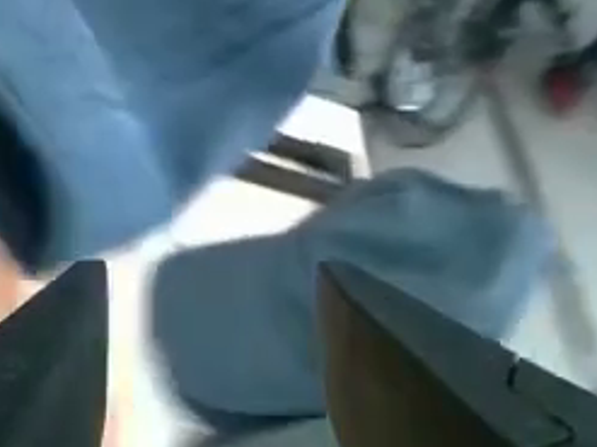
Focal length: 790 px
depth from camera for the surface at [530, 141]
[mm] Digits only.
3036
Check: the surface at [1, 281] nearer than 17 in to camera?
No.
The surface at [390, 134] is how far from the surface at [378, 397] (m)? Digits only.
2.481
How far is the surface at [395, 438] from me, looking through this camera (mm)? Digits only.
84
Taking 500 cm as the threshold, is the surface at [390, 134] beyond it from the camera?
No.
